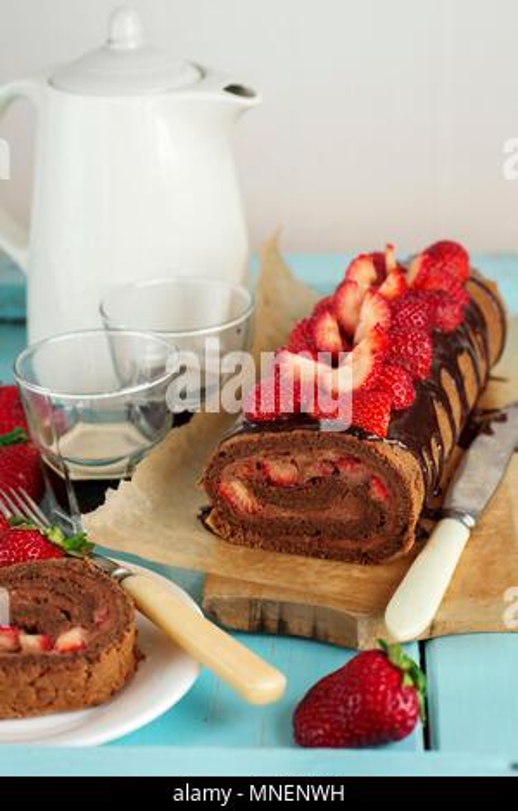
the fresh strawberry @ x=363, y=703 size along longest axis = 2.1 inches.
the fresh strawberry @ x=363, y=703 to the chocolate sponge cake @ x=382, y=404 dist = 7.3 inches.
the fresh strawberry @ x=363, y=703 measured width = 1.3 inches.
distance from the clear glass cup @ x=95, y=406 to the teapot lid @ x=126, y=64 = 7.0 inches.
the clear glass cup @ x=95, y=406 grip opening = 3.1 inches.
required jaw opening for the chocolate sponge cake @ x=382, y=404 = 3.6 inches.
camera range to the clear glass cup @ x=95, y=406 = 42.1 inches.
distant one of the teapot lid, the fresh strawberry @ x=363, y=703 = The teapot lid.
